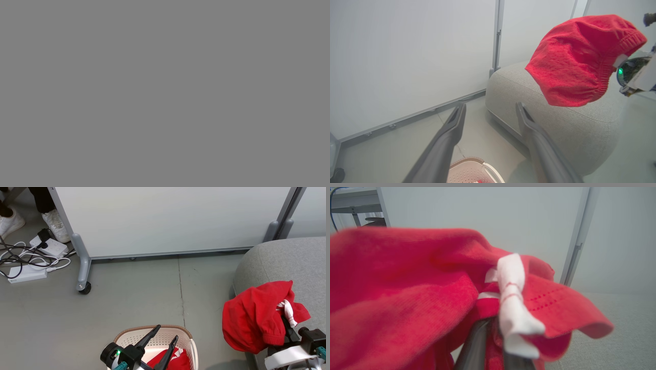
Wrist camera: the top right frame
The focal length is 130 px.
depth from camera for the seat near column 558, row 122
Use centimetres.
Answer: 40.2 cm
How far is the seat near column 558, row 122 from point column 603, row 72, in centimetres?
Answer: 28.0 cm
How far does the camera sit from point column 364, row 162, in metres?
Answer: 0.518 m
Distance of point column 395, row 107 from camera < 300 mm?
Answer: no
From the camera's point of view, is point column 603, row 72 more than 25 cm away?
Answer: no
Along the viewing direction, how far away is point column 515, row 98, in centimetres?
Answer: 52.4 cm
